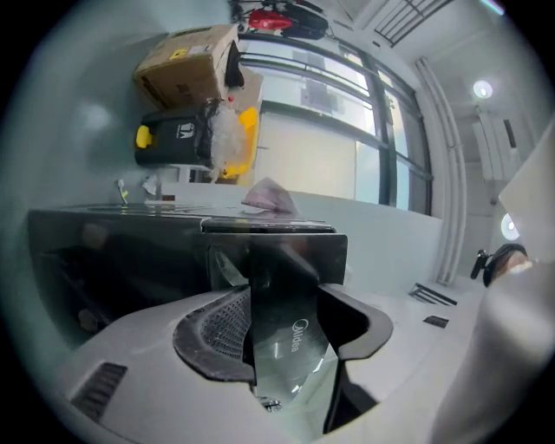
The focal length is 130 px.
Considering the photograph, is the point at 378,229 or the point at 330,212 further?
the point at 378,229

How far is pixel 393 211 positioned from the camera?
130.6 centimetres

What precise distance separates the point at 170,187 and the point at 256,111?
0.800 metres

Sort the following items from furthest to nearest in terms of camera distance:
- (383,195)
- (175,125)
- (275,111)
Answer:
(383,195), (275,111), (175,125)

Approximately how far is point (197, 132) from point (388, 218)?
187.2cm

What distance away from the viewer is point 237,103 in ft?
2.218

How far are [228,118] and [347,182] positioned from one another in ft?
4.764

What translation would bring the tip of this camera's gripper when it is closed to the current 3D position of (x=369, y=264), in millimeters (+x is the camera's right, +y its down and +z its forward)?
(1003, 463, 1181)

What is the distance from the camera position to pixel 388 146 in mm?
1519

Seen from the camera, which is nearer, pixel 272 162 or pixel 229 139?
pixel 229 139

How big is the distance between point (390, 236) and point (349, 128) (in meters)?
1.459

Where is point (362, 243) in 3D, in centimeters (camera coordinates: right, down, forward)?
(84.5, 25.6, 123.7)

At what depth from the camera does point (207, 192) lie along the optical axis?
872 mm

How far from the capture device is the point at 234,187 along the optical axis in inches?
35.86

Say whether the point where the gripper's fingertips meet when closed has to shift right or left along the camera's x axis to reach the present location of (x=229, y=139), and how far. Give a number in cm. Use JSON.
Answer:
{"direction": "left", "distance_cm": 25.5}

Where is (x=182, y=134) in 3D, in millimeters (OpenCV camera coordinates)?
(-487, -417, 496)

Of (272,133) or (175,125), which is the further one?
(272,133)

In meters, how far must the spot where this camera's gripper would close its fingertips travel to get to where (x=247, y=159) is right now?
0.651

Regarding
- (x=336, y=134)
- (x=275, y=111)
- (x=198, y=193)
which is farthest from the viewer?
(x=336, y=134)

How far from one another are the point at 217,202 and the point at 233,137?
0.488 m

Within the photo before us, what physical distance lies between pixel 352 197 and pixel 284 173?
0.915m

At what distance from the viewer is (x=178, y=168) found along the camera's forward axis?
946 mm

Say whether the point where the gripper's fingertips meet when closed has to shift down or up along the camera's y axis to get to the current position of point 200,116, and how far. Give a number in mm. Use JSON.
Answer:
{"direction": "up", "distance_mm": 538}

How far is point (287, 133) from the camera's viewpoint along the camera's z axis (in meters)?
1.297

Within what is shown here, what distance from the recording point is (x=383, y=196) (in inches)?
63.40

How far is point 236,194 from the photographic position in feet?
2.995

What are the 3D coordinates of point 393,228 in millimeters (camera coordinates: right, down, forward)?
(1379, 120, 1328)
